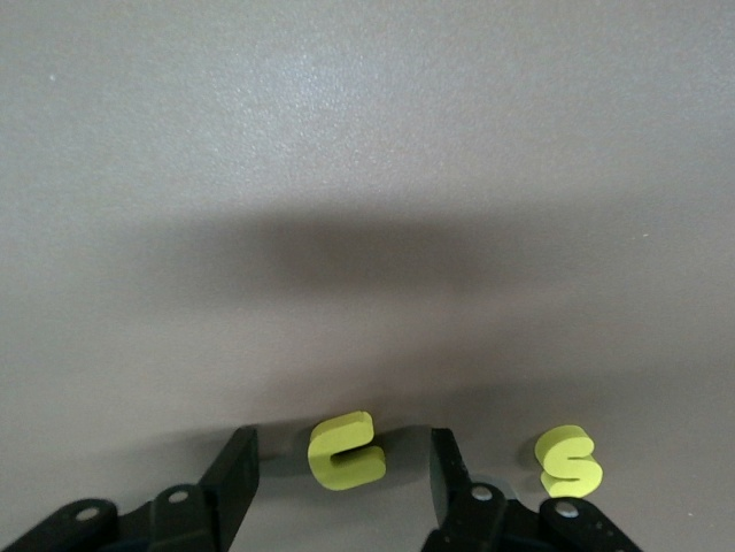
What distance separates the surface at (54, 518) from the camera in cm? 10.3 cm
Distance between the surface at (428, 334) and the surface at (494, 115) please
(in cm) 7.1 cm
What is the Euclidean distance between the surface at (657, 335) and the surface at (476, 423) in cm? 7.0 cm
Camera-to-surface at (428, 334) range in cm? 14.8 cm
